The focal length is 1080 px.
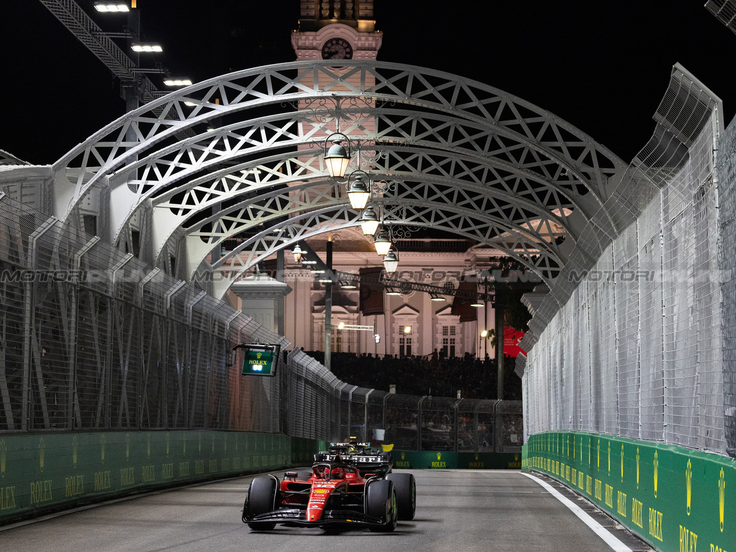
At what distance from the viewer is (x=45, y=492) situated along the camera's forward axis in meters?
12.0

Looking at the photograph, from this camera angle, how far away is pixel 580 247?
595 inches

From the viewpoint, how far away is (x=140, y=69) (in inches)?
1192

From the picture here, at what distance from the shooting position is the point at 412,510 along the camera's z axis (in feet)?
37.3

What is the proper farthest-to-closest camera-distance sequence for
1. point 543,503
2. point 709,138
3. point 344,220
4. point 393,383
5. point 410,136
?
point 393,383, point 344,220, point 410,136, point 543,503, point 709,138

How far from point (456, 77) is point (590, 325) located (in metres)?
15.2

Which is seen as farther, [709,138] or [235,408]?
[235,408]

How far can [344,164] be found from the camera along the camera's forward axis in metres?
16.9

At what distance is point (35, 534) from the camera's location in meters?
9.71

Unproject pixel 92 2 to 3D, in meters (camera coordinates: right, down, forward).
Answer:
(-7.03, -6.96, 27.52)

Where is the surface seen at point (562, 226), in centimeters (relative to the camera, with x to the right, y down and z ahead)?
(689, -176, 3820)

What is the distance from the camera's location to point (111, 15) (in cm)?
3183

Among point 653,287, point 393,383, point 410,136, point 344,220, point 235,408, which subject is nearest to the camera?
point 653,287

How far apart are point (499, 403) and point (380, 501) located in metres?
34.0

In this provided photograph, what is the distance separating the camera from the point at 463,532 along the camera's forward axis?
1027cm

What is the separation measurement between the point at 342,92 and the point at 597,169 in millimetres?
7783

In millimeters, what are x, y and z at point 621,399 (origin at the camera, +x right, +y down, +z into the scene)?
(2666, 1299, 11348)

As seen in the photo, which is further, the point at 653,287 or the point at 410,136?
the point at 410,136

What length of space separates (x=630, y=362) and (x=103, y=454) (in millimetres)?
7214

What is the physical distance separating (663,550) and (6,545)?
208 inches

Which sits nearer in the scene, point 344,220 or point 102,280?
point 102,280

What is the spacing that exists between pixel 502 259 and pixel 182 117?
3734cm

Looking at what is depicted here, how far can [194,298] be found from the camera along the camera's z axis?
823 inches
